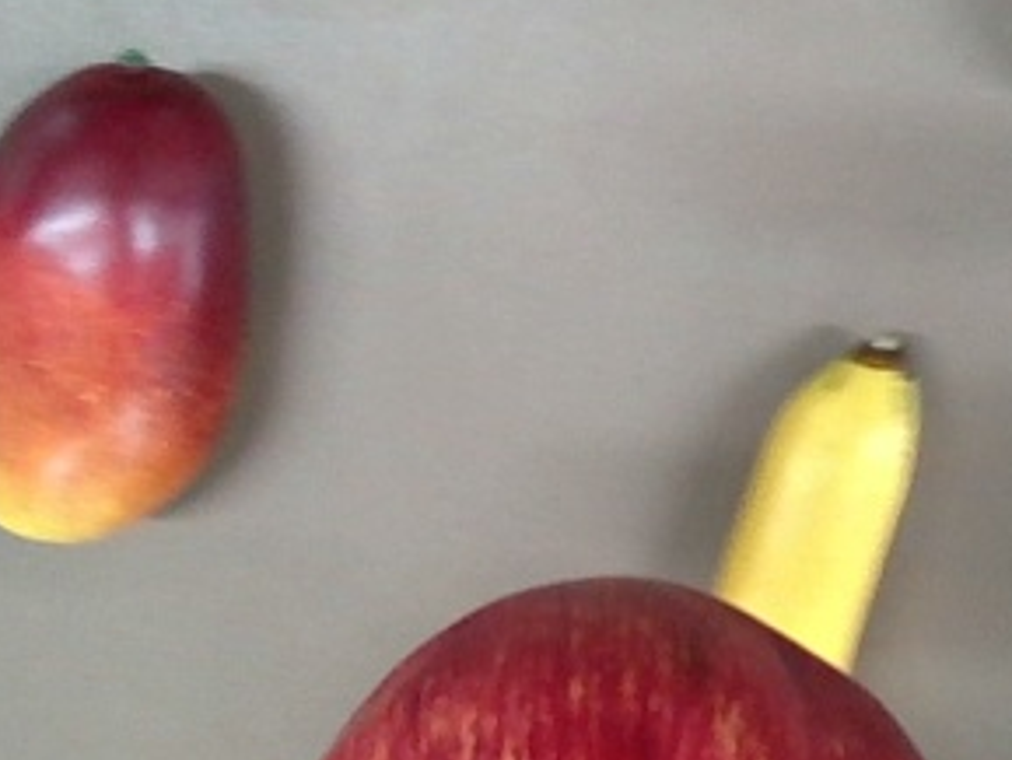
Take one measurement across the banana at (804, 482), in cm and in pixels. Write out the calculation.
Real size ≈ 3.8 cm
Endpoints: (754, 467), (898, 512)
Size in the image = √((898 - 754)² + (512 - 467)²) = 151 px
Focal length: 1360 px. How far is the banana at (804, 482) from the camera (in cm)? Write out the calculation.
Depth = focal length · real size / size in the image = 1360 · 3.8 / 151 = 34.2 cm
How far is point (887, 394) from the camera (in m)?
0.338
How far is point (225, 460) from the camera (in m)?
0.371
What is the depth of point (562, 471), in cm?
37.2
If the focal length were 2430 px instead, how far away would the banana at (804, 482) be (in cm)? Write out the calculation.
Depth = focal length · real size / size in the image = 2430 · 3.8 / 151 = 61.2 cm
